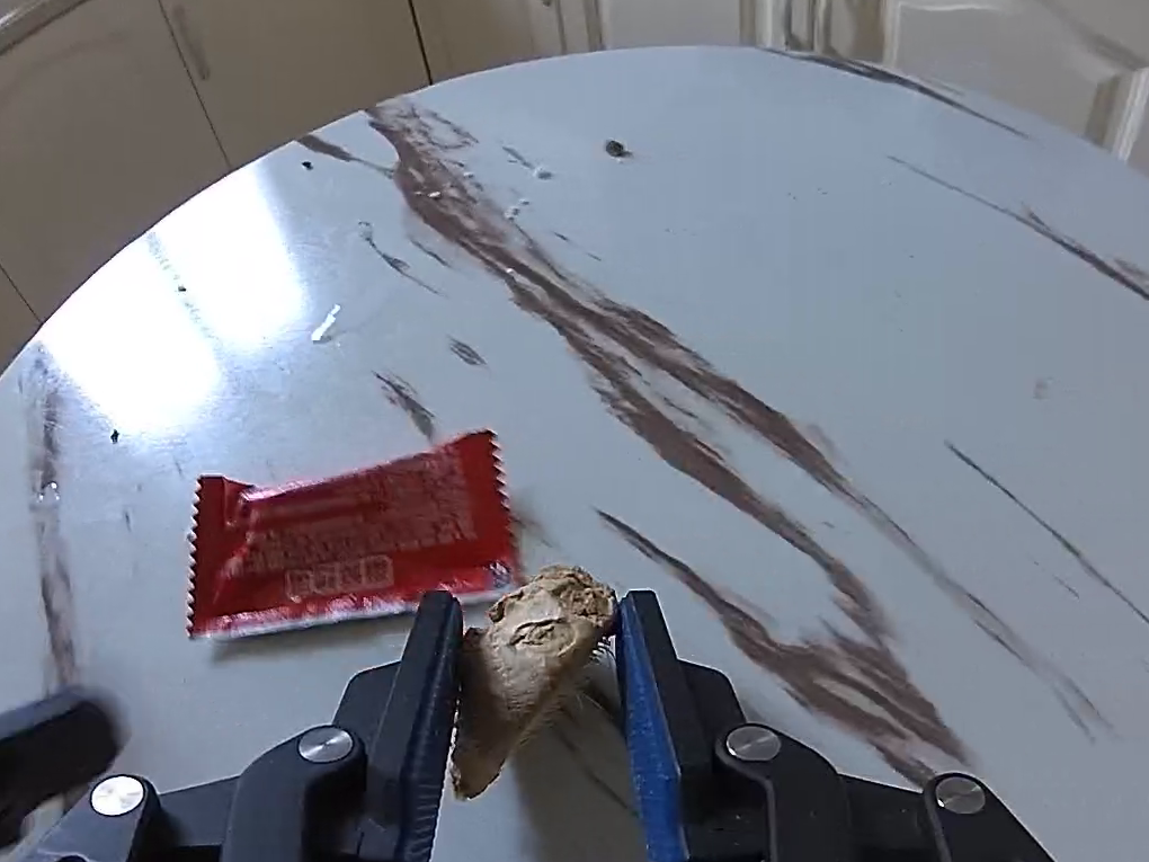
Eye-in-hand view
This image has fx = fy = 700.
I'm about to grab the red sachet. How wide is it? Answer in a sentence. It measures about 0.032 meters.
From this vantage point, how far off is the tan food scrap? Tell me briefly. About 0.116 meters.
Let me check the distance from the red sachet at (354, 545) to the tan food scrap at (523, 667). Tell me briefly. Around 0.056 meters, point to point.
